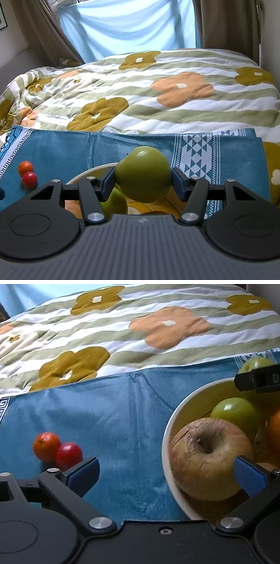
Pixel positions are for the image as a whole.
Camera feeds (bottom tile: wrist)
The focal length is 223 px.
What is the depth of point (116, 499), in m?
0.211
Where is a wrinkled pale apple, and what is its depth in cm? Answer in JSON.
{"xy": [203, 455], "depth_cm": 16.8}
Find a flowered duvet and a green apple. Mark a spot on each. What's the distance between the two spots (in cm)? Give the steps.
Flowered duvet: at (140, 327), depth ≈ 76.3 cm
Green apple: at (235, 412), depth ≈ 20.7 cm
Offset in the image plane ≈ 33.8 cm
Depth offset = 76.3 - 20.7 = 55.6 cm
Distance = √(offset in the image plane² + depth offset²) = √(33.8² + 55.6²) = 65.1 cm
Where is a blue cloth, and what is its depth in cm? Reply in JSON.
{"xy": [116, 416], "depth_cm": 28.0}
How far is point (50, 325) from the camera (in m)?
0.876
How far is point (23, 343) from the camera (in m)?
0.790
